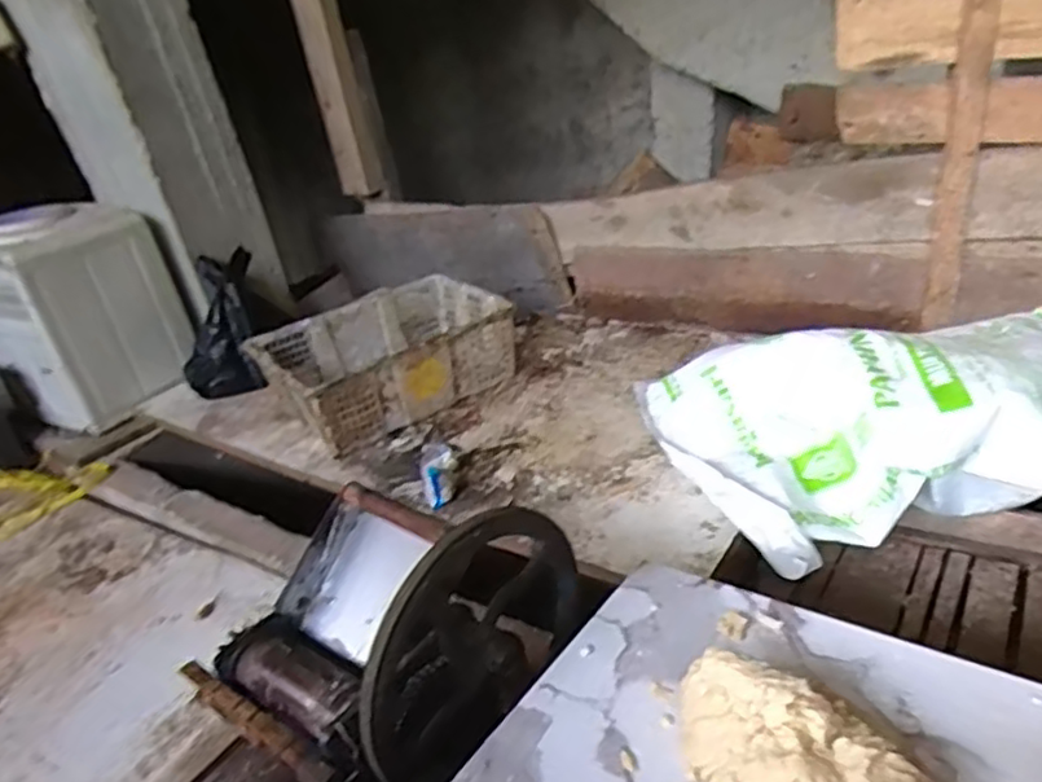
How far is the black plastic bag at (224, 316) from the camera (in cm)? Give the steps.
Opposite edges: (208, 256), (223, 398)
Actual size ≈ 32.6 cm
Size in pixels = √((223 - 208)² + (398 - 256)²) = 143 px
Focal length ≈ 750 px
Distance = focal length · actual size / size in pixels = 750 · 32.6 / 143 = 171.0 cm
